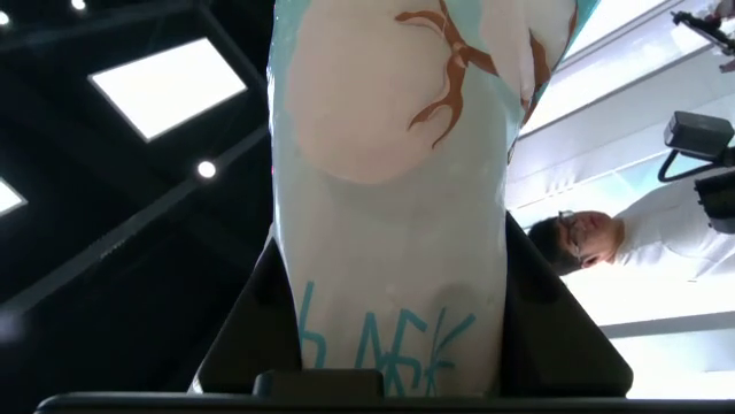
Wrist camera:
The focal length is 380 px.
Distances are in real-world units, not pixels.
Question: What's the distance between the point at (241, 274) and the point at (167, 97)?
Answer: 1.30 meters

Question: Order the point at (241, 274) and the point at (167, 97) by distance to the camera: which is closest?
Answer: the point at (167, 97)

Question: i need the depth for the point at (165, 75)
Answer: 2.36 meters

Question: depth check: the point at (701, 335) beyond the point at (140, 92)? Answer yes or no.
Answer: no

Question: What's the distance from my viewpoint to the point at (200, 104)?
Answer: 2.49 meters

